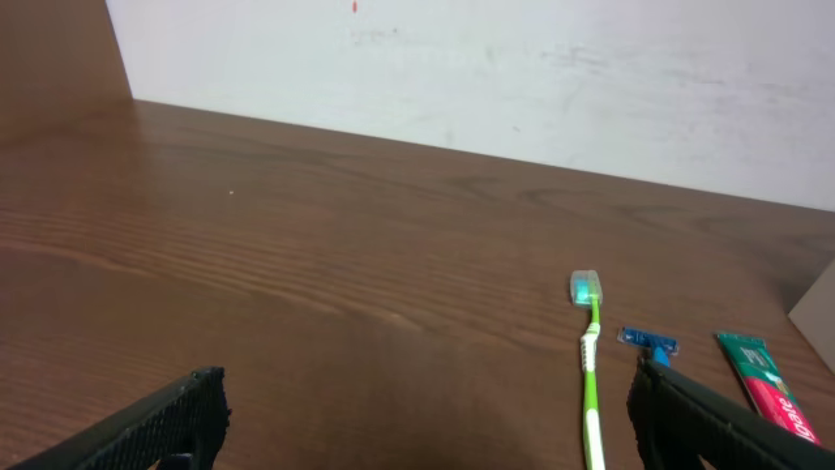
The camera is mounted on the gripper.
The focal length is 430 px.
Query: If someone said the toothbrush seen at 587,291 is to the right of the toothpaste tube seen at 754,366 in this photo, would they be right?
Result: No
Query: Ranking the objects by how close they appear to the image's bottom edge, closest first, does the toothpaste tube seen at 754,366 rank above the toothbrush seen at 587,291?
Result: Yes
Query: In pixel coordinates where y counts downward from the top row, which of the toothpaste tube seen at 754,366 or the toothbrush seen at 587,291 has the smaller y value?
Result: The toothbrush
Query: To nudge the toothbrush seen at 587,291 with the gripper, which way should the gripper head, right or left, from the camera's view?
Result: Right
